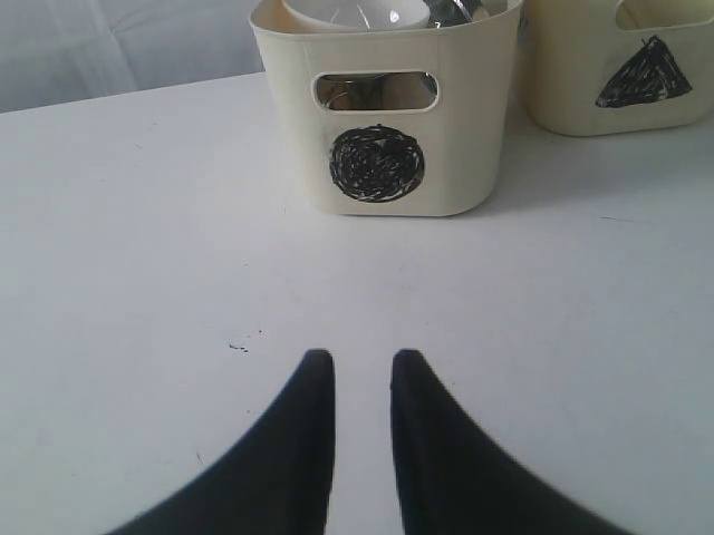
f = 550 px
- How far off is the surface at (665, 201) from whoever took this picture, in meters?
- It's about 0.426 meters away.
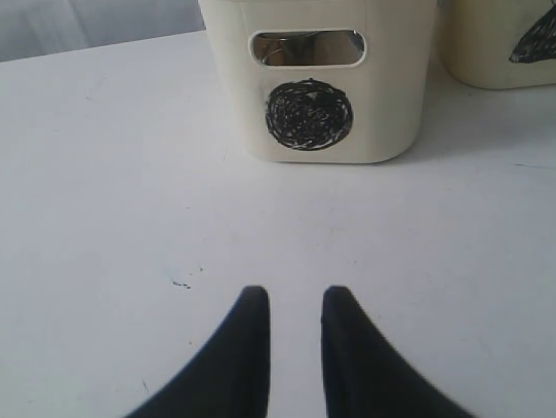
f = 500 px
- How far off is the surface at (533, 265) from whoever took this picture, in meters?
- It's about 0.332 meters away.
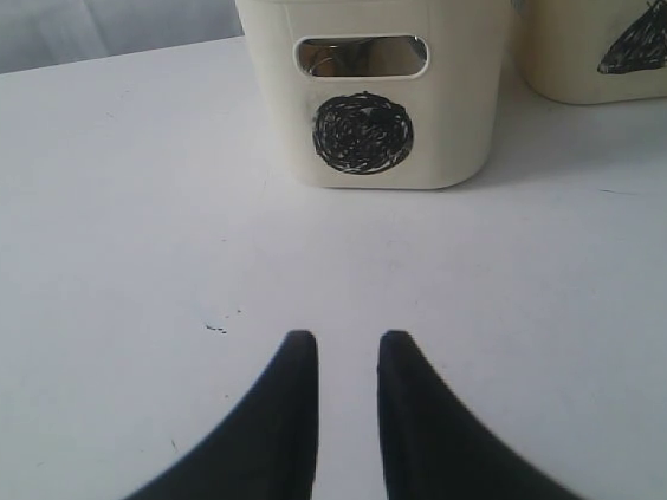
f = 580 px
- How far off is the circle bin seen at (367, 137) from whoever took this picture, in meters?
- It's about 0.382 meters away.
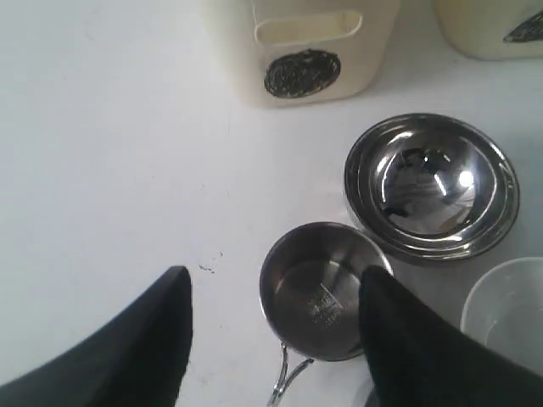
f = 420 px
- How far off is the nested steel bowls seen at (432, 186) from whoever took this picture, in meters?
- It's about 0.321 meters away.
